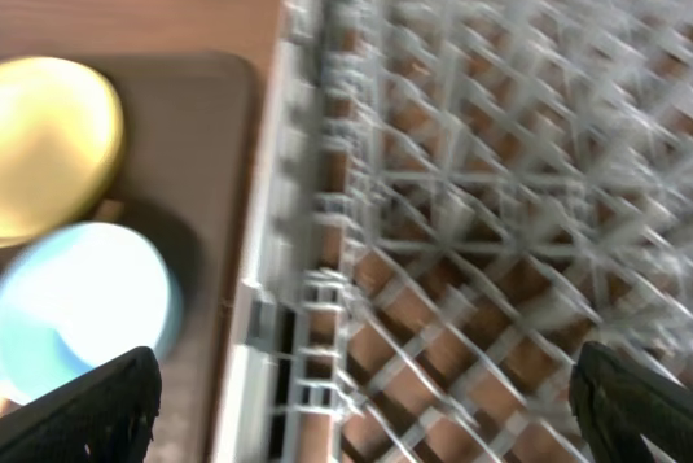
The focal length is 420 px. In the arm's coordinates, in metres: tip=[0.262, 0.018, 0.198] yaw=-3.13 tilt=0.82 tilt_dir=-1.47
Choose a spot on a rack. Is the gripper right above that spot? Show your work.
Rack: pixel (531, 191)
Where the gripper would land: (387, 394)
Error right in the picture ~ 0.111 m
Error up in the picture ~ 0.142 m
Picture right, in the arm's axes = (cos(yaw), sin(yaw)) = (cos(-3.13), sin(-3.13)) = (-1.000, -0.012)
Picture up, in the arm's axes = (-sin(yaw), cos(yaw)) = (0.012, -1.000)
Move = error right * picture right + error up * picture up = 0.111 * (-1.000, -0.012) + 0.142 * (0.012, -1.000) = (-0.109, -0.143) m
Goal = tip + move = (0.262, 0.018) + (-0.109, -0.143) = (0.153, -0.125) m
Distance to move = sqrt((-0.109)**2 + (-0.143)**2) = 0.180 m
Lined up (within 0.02 m)? 0.180 >= 0.02, so no
